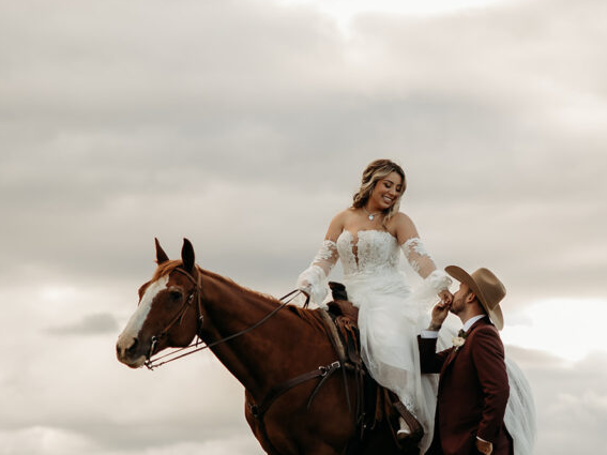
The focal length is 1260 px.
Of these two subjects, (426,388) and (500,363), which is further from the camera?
(426,388)

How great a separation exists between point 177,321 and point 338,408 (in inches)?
80.5

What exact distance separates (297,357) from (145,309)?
1872 mm

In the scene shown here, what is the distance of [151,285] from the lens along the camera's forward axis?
1214 centimetres

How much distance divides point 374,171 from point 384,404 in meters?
2.65

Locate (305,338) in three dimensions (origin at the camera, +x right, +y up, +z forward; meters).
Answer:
(0.02, -1.16, 13.23)

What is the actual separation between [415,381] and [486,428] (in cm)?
218

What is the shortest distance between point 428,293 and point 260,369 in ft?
7.62

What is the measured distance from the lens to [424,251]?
1431 centimetres

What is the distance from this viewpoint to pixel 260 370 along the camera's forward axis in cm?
1290

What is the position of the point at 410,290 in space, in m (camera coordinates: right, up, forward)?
(1.22, -0.72, 14.37)

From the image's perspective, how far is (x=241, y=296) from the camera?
12.9m

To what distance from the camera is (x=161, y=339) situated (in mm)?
12107

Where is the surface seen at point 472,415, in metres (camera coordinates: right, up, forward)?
(1.57, -1.75, 11.71)

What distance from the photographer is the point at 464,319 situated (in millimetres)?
11955

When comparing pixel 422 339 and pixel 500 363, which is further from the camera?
pixel 422 339

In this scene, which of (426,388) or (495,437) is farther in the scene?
(426,388)

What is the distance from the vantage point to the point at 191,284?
40.4 ft

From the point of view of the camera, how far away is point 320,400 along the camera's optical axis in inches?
512

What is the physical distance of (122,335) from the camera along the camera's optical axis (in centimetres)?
1196

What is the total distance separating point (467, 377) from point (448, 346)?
2.44m
